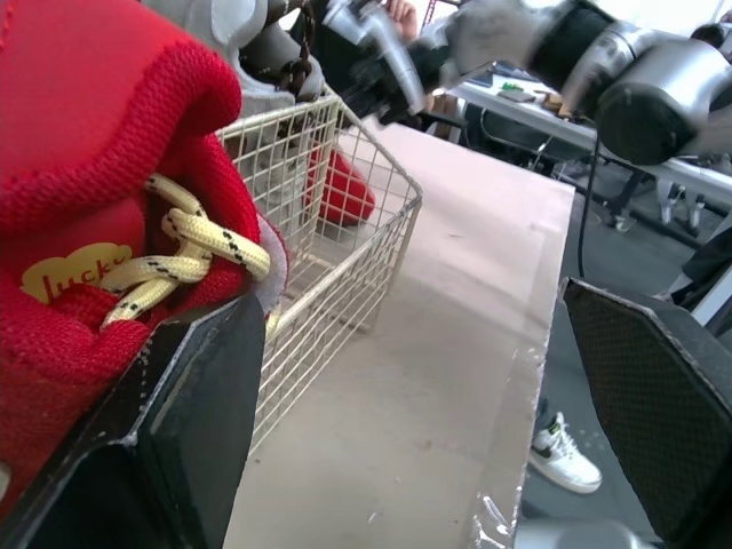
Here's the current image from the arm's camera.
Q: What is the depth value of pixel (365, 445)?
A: 240 millimetres
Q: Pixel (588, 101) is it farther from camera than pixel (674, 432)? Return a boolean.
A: true
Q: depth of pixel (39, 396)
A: 64 millimetres
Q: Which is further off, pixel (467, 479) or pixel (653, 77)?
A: pixel (653, 77)
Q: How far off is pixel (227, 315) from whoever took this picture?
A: 77 millimetres
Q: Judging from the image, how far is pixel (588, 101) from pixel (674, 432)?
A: 320 millimetres
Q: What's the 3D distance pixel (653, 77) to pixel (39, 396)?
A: 349 millimetres
